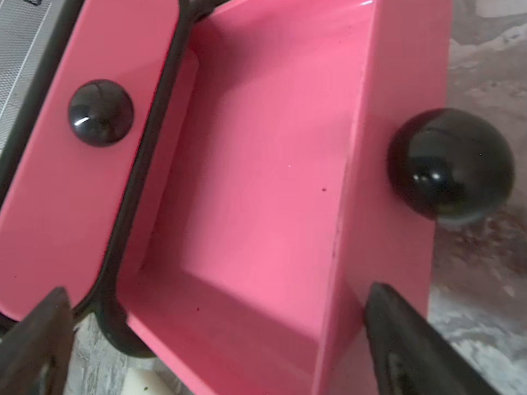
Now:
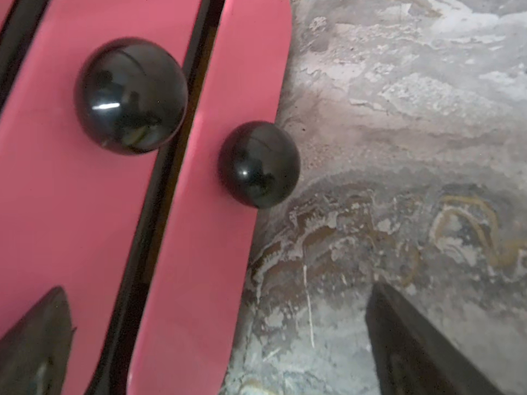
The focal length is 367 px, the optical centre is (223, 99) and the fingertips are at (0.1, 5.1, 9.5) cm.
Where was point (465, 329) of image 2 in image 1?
[453, 275]
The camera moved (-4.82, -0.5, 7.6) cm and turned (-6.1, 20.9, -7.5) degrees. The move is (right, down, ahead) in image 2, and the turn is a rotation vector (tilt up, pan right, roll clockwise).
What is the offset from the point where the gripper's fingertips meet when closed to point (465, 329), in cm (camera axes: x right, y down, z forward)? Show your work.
Same point in image 1: (453, 275)
Lens distortion: small
Corrected for the turn = (453, 275) rotated by (6.1, -20.9, 7.5) degrees = (273, 226)
Disparity in x = 273 − 465 = -192 px
Pixels from centre = 273 − 223 = 50 px
Depth = (focal length × move right − pixels from centre × move ahead) / disparity = (367 × (-4.82) − 50 × 7.6) / (-192) = (-1768.94 − 380) / (-192) = -2148.94 / (-192) = 11.2 cm
Right of the camera ≈ 7.4 cm
Down from the camera ≈ 6.6 cm
From the fingertips = (right, down, depth) − fingertips = (7.4, 6.6, 11.2) − (0.1, 5.1, 9.5) = (7.3, 1.5, 1.7) cm
Is that point where the fingertips would close? no
